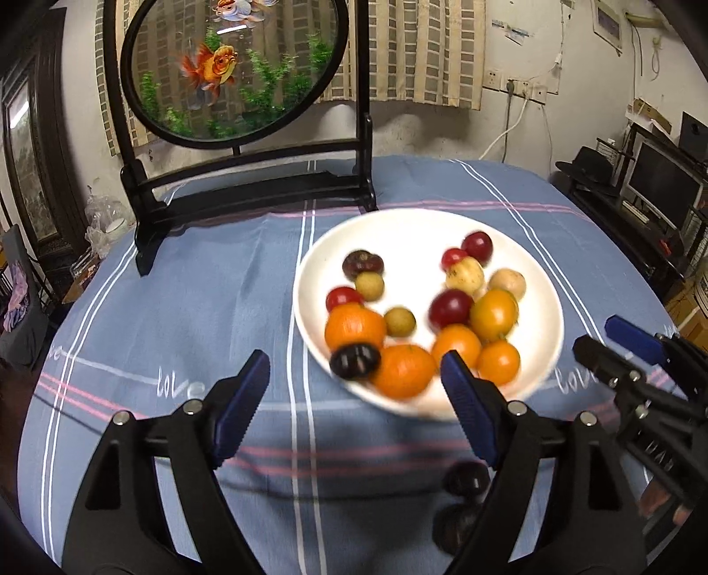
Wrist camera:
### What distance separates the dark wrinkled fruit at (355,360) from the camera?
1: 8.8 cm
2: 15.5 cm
2

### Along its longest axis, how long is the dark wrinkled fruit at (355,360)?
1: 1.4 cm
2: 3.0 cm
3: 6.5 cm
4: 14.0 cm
2

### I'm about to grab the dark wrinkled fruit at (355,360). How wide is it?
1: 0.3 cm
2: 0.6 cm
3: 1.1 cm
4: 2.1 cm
4

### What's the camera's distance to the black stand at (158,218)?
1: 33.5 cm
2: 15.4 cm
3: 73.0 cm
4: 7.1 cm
1

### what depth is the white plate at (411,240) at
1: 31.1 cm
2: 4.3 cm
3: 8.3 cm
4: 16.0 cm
1

